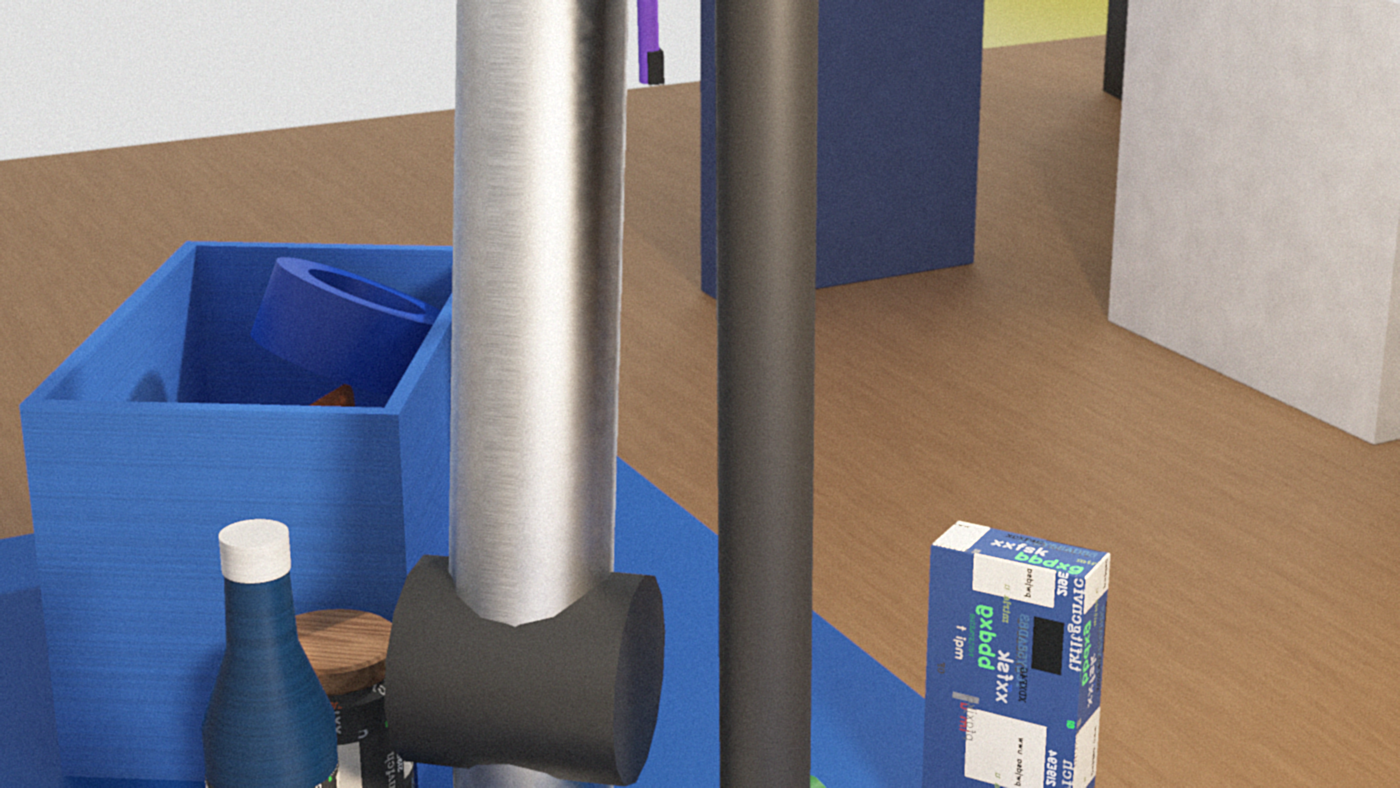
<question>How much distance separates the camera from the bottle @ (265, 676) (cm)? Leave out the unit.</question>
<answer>99.0</answer>
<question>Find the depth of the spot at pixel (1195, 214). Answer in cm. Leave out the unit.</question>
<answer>400.0</answer>
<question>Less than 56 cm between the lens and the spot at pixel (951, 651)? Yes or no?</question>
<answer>No</answer>
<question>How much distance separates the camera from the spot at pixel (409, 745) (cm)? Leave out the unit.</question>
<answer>105.3</answer>
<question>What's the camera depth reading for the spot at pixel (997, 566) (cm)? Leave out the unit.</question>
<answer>110.7</answer>
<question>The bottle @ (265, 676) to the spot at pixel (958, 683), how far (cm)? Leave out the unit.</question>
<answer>35.7</answer>
